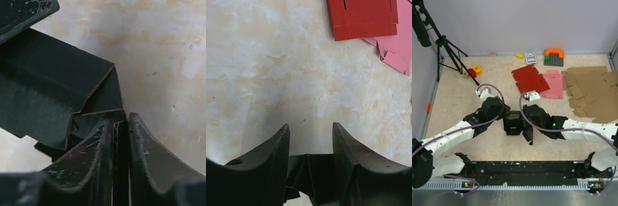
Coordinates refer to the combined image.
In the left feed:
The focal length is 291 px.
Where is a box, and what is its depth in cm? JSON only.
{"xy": [32, 91], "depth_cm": 13.2}
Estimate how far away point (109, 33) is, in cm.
27.6
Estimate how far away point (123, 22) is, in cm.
27.4
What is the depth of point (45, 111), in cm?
13.2
